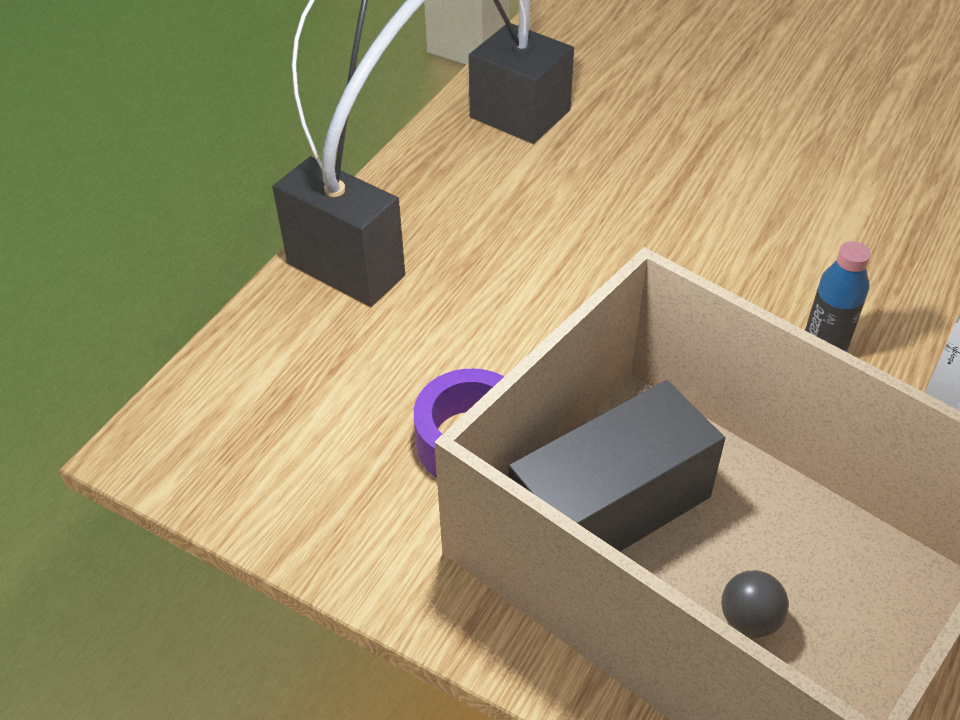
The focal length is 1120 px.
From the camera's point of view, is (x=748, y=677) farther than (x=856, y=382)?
No

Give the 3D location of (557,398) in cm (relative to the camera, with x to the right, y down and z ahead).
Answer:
(7.2, 3.6, 104.4)

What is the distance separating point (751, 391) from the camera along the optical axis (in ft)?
3.49

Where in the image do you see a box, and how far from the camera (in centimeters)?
[628, 467], 97.9 centimeters

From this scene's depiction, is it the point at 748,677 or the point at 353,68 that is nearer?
the point at 748,677

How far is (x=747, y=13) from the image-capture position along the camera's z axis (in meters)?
1.64

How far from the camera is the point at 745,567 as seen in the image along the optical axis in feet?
3.35

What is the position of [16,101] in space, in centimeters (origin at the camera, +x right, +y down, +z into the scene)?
(-107.0, -59.7, 258.1)

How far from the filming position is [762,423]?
108.2 centimetres

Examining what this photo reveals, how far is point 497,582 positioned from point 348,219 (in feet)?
1.36

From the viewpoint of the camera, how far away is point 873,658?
3.146ft

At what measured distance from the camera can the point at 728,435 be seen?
112.0 centimetres

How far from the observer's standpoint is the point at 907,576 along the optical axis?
1011mm

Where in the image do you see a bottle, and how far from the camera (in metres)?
(841,296), 1.113 metres

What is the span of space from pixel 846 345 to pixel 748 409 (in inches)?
6.47

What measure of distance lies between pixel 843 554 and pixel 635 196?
530 mm

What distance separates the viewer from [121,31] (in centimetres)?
277.0

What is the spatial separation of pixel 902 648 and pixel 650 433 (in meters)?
0.28
